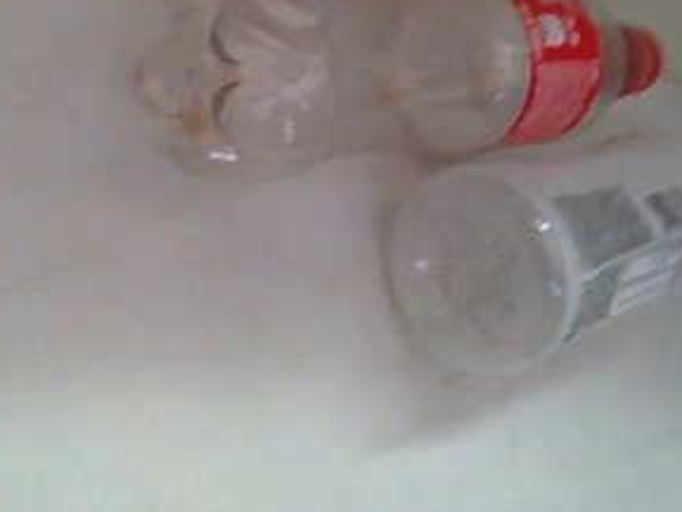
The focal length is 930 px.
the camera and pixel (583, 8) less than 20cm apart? No.
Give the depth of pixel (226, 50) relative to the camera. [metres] Pixel (226, 50) sits about 0.243m away.
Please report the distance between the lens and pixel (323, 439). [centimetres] 30.1cm from the camera.
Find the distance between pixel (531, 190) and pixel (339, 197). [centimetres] About 6.6cm, straight-line.
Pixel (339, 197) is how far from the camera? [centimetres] Around 32.1cm.
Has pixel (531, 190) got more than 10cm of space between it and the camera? Yes.
